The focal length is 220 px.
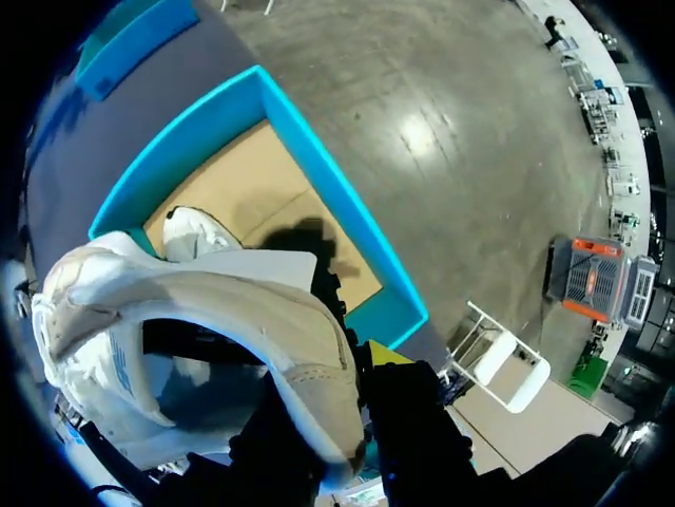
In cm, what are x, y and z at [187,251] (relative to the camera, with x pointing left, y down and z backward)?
(21.1, -1.0, -22.7)

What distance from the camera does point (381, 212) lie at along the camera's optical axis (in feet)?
3.92

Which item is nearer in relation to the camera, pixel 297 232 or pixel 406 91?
pixel 297 232

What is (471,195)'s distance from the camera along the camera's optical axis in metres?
1.36

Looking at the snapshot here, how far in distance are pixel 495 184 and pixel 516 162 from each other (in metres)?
0.46

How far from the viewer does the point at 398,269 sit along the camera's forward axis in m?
0.24

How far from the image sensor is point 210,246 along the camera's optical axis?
239 mm

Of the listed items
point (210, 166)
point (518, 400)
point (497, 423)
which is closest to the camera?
point (210, 166)

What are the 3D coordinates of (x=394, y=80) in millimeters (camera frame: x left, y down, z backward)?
(-271, -1134, -1053)

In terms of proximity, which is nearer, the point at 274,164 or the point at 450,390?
the point at 274,164

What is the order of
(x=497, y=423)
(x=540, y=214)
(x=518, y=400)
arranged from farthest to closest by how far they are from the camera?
1. (x=540, y=214)
2. (x=497, y=423)
3. (x=518, y=400)

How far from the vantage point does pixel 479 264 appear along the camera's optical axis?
4.900 ft

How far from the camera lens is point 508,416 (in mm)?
1133

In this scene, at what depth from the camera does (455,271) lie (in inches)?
56.32

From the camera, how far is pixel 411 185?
1216mm

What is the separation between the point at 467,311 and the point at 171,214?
1827mm

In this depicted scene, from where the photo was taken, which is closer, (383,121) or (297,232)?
(297,232)

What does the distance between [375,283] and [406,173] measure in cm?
100.5

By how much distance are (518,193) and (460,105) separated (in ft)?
3.07

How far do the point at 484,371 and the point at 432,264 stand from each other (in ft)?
2.70

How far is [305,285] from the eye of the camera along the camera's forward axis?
0.374 ft

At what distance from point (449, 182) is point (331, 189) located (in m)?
1.30

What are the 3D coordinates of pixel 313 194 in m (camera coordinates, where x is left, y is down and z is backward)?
(0.060, -0.101, -0.331)
